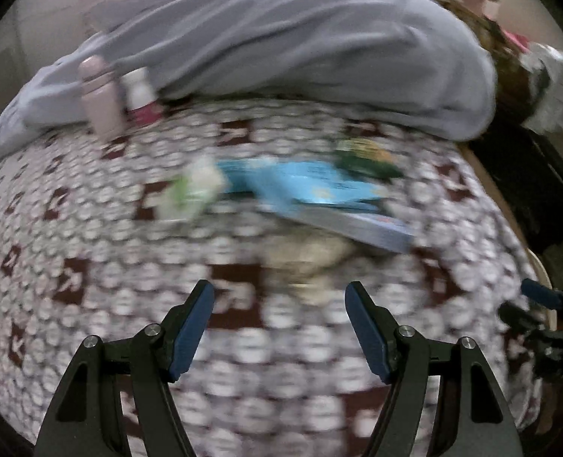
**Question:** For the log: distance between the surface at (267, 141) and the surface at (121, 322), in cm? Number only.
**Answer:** 26.6

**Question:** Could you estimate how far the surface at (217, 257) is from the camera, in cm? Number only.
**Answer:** 20.1

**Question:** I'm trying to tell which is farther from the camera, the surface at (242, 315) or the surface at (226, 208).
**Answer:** surface at (226, 208)

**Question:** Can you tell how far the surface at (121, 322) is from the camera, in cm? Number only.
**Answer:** 15.7

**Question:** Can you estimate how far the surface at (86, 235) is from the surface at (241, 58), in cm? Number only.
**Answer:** 30.4

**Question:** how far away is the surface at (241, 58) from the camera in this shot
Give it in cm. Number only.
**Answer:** 24.7

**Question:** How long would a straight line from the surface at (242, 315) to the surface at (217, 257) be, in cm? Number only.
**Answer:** 5.8

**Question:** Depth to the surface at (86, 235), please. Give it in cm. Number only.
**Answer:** 20.5

